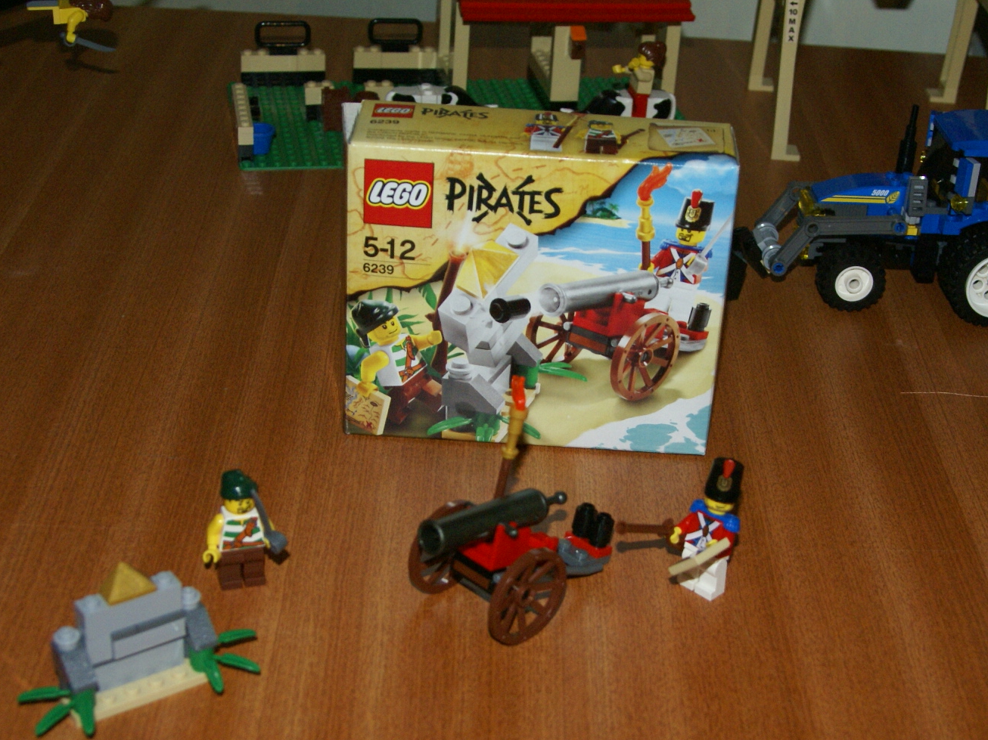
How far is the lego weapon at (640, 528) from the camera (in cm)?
57.1
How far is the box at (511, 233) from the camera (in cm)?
65.2
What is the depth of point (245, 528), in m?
0.55
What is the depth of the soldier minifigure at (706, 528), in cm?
57.4
